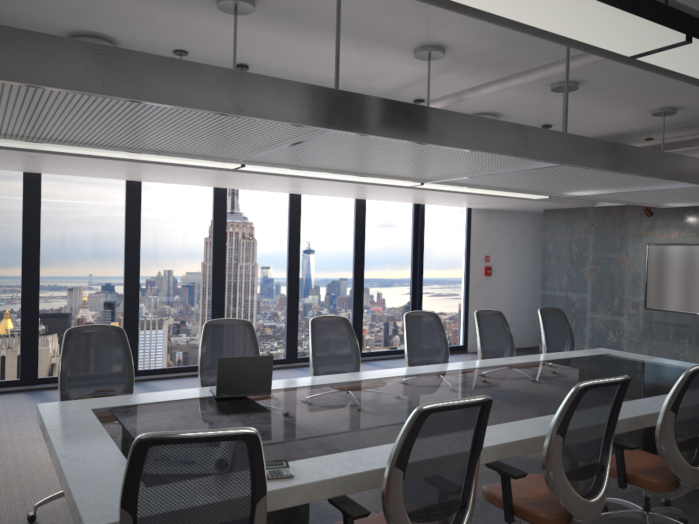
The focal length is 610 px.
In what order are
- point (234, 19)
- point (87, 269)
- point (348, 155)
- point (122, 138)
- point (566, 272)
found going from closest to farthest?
point (122, 138), point (348, 155), point (234, 19), point (87, 269), point (566, 272)

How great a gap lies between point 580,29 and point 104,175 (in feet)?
20.5

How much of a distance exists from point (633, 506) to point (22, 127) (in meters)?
4.18

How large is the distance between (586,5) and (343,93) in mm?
1319

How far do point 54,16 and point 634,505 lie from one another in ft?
16.8

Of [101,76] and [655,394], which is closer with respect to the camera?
[101,76]

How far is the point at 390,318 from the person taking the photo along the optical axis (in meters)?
9.92

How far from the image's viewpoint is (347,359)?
17.0ft

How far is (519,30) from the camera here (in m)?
2.87

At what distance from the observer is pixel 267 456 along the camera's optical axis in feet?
9.44

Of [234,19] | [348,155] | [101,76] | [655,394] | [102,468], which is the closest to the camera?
[101,76]

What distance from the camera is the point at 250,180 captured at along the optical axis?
281 inches

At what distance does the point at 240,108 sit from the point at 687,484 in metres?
3.18

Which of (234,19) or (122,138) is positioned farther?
(234,19)

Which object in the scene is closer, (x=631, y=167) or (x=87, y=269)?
(x=631, y=167)

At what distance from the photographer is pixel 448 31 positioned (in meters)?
4.40

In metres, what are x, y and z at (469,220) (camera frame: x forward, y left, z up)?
(10.67, -2.11, 0.73)

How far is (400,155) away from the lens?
365 cm

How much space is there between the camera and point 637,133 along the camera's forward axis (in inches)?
307

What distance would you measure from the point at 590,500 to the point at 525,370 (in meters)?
2.26

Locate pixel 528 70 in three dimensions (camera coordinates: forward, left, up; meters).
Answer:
(4.77, -1.41, 1.51)

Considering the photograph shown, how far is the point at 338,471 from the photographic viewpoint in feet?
8.84

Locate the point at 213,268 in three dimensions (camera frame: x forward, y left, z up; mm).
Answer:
(8292, 1865, -89)
